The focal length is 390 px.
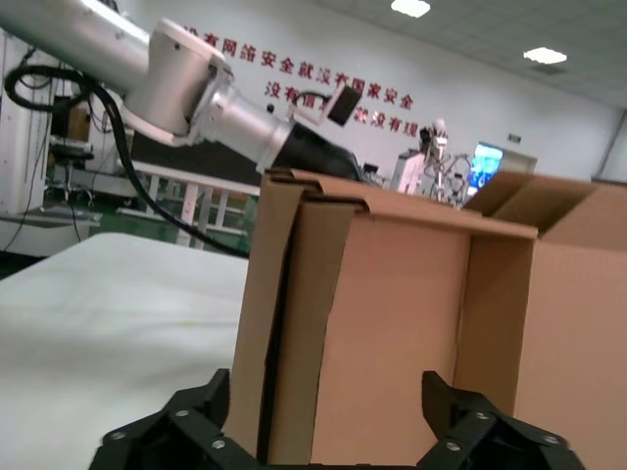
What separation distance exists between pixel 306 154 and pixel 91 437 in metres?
0.299

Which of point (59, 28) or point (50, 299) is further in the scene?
point (50, 299)

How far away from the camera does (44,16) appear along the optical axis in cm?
32.7

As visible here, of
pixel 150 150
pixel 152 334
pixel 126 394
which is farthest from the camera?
pixel 150 150

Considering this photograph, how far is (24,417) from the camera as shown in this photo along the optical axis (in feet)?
0.920

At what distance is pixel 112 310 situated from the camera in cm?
44.4

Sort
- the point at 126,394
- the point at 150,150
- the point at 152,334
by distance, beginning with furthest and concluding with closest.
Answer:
1. the point at 150,150
2. the point at 152,334
3. the point at 126,394

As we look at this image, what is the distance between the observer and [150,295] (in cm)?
50.2

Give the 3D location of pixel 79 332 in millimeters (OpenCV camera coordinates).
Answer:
(-242, 99, 391)

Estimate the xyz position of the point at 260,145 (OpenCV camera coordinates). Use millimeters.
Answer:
(-56, -92, 389)

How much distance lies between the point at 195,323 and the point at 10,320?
0.597 feet

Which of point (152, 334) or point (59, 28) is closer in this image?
point (59, 28)

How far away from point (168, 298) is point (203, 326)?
0.078 metres

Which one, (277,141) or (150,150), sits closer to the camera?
(277,141)

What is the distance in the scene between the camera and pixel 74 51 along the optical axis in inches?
13.54

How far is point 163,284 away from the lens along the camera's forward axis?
53.8 cm

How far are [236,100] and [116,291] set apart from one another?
290 millimetres

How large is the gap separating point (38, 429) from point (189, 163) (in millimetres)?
954

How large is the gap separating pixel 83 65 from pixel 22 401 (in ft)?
0.964

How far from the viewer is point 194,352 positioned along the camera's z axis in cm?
41.1

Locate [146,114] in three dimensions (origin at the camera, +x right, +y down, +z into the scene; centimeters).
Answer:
(-16.2, -11.8, 36.5)

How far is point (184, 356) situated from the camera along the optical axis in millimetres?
397

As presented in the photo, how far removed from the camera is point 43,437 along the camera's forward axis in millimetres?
269
